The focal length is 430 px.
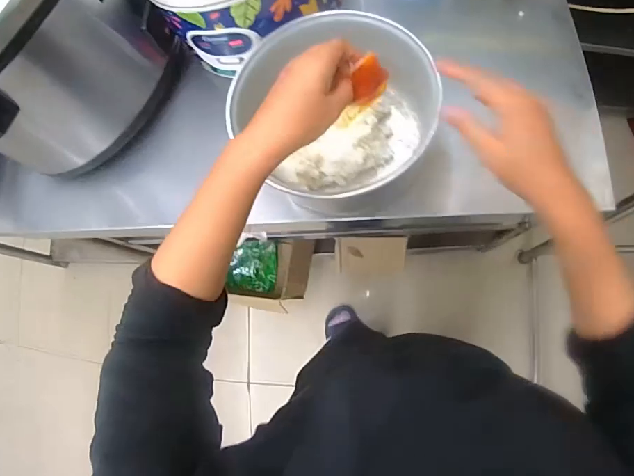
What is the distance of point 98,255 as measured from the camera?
4.915 feet

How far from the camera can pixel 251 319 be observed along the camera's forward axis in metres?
1.39

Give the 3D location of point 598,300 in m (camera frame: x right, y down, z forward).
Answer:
(0.211, 0.050, 0.272)

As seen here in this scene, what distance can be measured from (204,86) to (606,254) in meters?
0.62

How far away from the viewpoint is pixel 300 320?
1.39 metres

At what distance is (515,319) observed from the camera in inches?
42.79

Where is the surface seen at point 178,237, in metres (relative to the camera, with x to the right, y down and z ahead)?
(-0.107, 0.000, 0.319)

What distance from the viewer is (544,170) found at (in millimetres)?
272

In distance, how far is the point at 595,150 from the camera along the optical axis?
50.2cm

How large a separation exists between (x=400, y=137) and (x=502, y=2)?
31.1 cm

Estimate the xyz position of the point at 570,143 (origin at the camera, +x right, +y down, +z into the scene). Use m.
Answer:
(0.357, -0.134, 0.520)

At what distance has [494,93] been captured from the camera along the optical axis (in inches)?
10.97

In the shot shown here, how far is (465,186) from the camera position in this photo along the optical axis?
0.53m

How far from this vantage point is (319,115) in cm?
33.4
